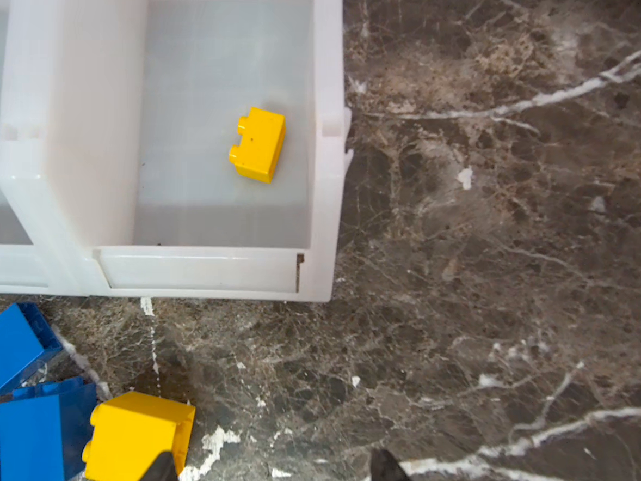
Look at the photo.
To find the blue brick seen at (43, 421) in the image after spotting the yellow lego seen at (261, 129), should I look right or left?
left
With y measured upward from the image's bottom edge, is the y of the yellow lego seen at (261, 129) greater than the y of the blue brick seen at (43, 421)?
yes
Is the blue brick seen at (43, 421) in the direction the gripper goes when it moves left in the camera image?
yes
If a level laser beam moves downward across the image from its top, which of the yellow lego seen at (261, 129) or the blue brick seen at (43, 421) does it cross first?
the yellow lego
